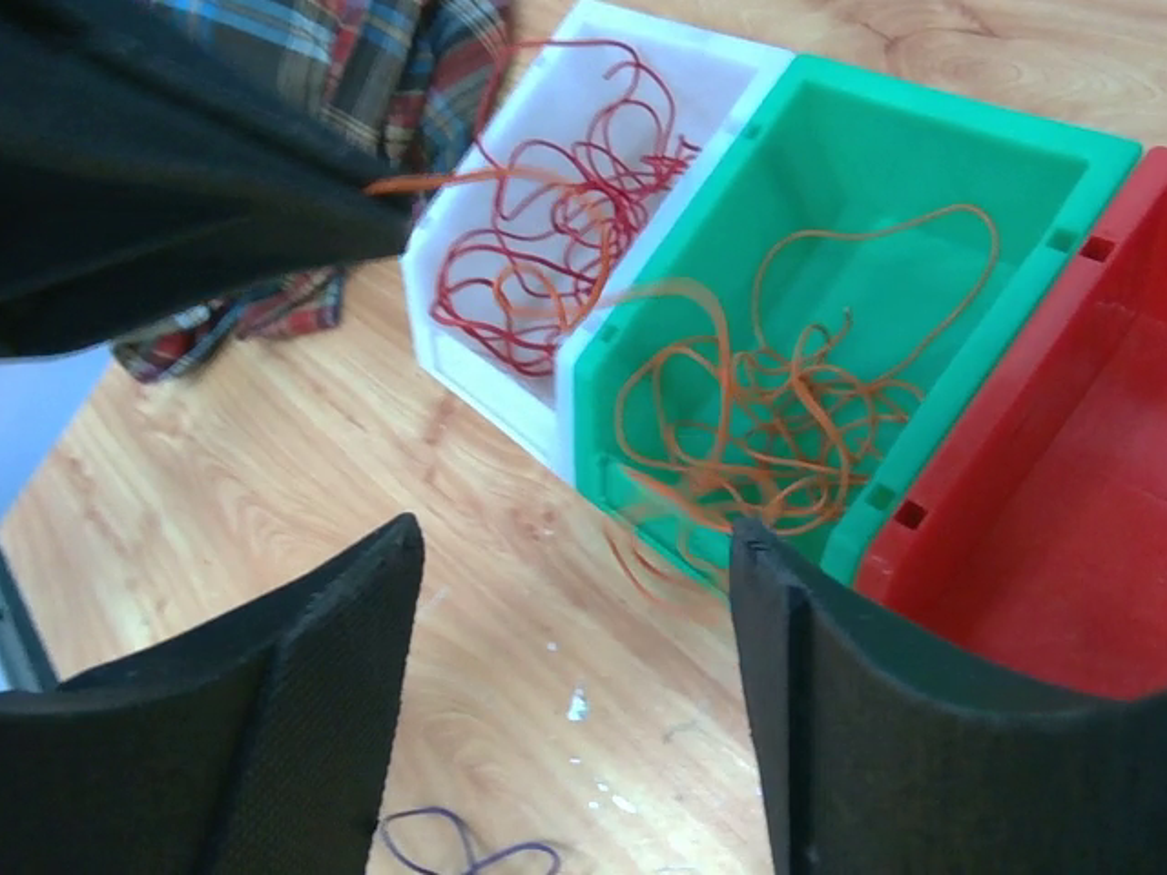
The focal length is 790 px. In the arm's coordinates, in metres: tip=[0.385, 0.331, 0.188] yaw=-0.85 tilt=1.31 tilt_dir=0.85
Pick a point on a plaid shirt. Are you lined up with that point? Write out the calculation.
Plaid shirt: pixel (376, 64)
Spot straight below the gripper: (800, 651)
Error right in the image ≈ -0.190 m
Error up in the image ≈ 0.321 m
Image right, in the arm's axes = (cos(yaw), sin(yaw)) = (cos(-0.85), sin(-0.85)) = (0.660, -0.751)
Image up, in the arm's axes = (-sin(yaw), cos(yaw)) = (0.751, 0.660)
Move = error right · image right + error up · image up = -0.190 · (0.660, -0.751) + 0.321 · (0.751, 0.660) = (0.116, 0.355) m
Target = tip + move = (0.385, 0.331) + (0.116, 0.355) = (0.501, 0.686) m
Length of the move = √(0.116² + 0.355²) = 0.373 m
Lined up (within 0.02 m)? 0.373 ≥ 0.02, so no
